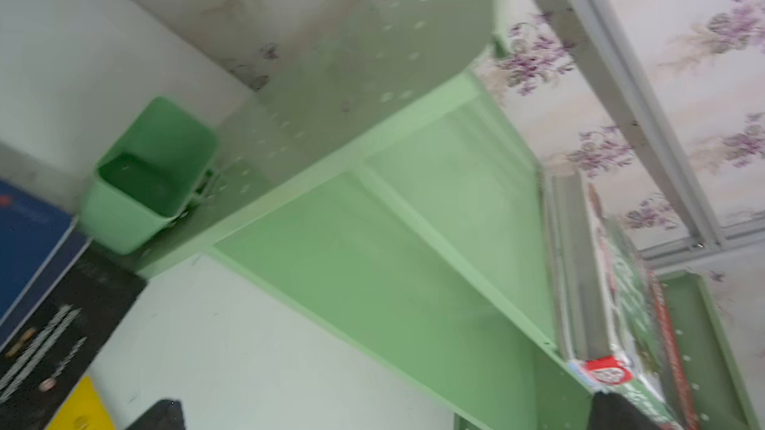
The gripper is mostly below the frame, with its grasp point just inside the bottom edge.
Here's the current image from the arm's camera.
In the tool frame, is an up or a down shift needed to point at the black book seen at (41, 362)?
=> down
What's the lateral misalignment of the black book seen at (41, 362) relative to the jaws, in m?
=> left: 0.23 meters
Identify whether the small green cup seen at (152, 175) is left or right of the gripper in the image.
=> left
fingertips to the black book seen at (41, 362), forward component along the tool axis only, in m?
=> 0.14 meters
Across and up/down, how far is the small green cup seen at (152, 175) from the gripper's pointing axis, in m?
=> left: 0.23 meters, down: 0.08 meters
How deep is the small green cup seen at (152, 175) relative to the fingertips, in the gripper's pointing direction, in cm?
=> 29 centimeters
